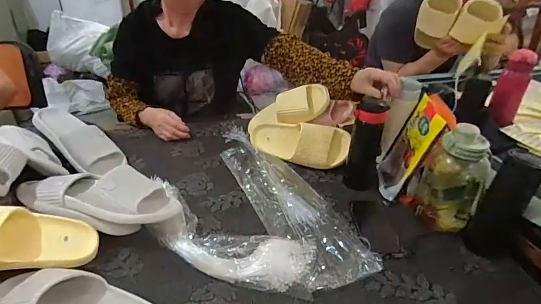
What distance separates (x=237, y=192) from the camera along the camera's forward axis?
2.681 feet

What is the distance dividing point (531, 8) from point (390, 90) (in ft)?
6.594

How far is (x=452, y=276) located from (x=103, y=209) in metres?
0.635

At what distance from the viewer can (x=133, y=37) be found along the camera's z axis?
42.03 inches

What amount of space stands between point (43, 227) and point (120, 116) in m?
0.553

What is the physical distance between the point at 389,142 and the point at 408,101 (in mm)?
113

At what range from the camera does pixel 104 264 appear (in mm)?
619

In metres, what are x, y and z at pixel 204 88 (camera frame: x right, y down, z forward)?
(-0.216, -0.206, 1.161)

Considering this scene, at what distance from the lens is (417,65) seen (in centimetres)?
138.5

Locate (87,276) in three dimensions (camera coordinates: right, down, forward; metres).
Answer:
(-0.286, 0.194, 0.550)

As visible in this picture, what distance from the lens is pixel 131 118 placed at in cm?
106.2

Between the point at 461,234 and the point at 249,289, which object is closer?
the point at 249,289

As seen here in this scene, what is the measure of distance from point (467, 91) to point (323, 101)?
363 millimetres

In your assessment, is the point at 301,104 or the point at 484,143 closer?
the point at 484,143

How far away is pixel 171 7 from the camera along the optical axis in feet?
3.276

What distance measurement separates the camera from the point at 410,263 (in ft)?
2.168

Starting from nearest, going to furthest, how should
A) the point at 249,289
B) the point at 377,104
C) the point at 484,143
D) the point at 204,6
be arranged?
the point at 249,289, the point at 484,143, the point at 377,104, the point at 204,6

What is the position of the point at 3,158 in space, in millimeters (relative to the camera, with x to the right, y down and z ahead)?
(-497, 11, 652)

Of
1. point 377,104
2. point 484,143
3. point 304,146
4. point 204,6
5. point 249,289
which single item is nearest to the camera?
point 249,289

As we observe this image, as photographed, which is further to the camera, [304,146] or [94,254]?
[304,146]

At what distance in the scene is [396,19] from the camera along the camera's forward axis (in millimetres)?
1340

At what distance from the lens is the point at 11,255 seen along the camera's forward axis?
53.5 centimetres

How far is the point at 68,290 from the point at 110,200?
0.157 meters
